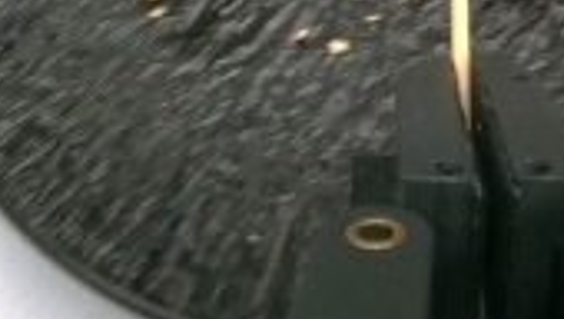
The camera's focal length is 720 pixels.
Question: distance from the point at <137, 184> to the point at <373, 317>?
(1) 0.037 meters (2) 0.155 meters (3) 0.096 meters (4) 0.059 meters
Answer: (3)

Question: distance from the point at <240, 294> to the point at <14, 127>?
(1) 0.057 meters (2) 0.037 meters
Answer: (1)

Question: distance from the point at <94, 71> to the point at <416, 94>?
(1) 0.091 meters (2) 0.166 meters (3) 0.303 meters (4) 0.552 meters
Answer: (1)

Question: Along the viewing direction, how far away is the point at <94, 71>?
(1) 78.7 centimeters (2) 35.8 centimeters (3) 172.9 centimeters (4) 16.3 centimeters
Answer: (4)

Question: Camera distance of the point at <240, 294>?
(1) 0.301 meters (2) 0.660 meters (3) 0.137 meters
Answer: (3)

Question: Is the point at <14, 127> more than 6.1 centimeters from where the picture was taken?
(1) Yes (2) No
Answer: (1)

